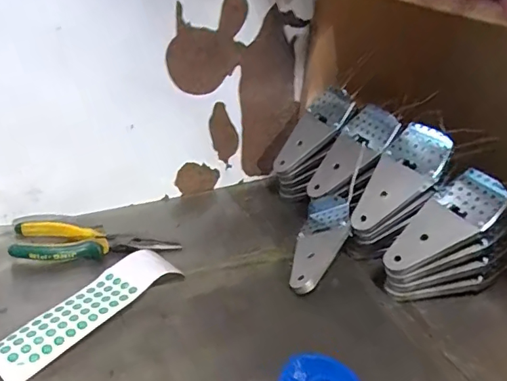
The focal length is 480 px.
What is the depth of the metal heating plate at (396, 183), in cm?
56.0
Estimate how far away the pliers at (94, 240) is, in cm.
57.4
